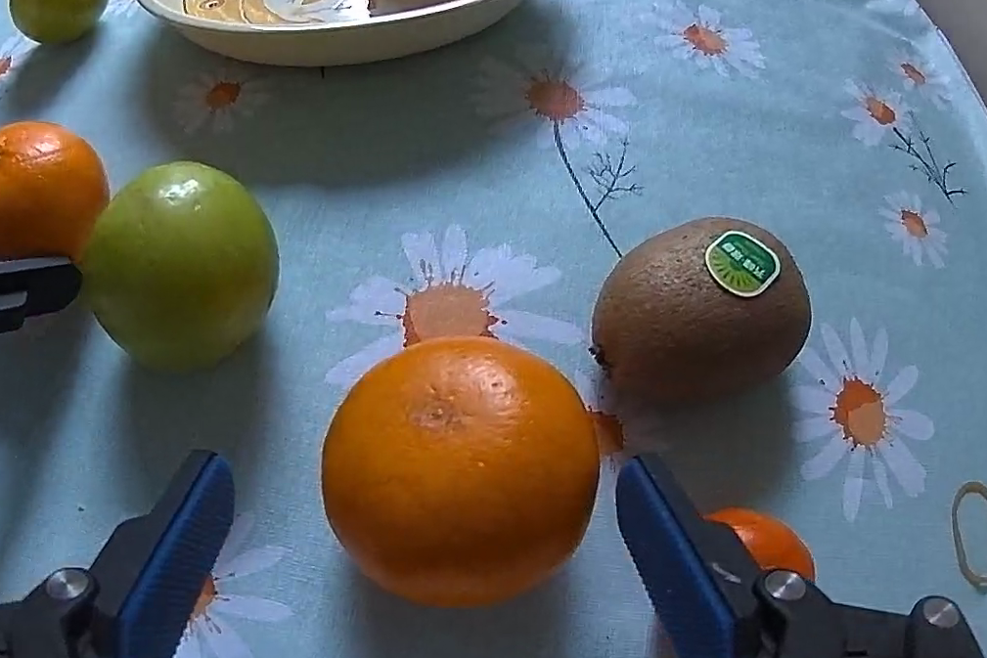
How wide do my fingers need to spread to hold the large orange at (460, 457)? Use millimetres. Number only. 53
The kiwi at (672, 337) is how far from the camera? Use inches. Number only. 5.2
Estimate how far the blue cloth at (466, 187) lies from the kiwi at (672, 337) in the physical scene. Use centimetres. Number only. 8.8
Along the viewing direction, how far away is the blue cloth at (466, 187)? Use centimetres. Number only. 19.4
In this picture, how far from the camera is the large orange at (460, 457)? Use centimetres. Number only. 10.1
